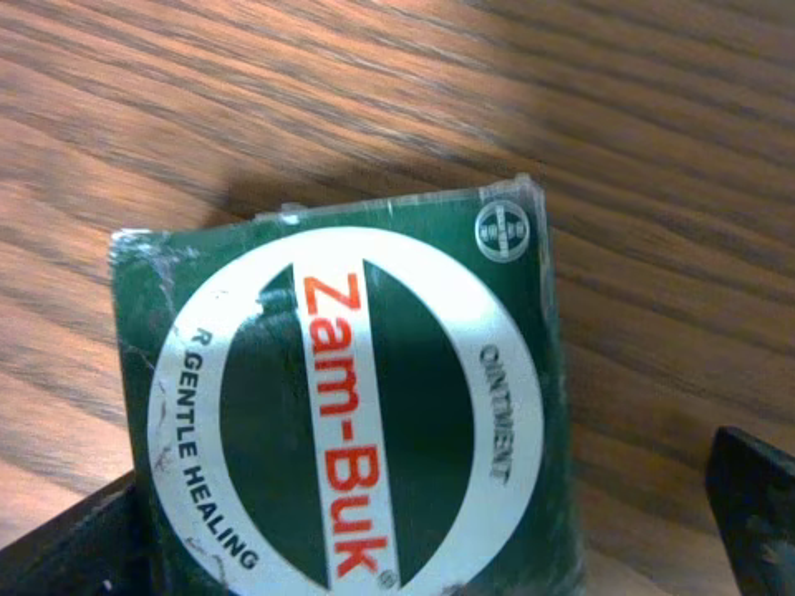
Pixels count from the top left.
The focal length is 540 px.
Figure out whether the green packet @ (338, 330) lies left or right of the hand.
Left.
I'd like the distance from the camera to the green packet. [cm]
7.2 centimetres.
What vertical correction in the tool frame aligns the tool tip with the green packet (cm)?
Up 3.7 centimetres.
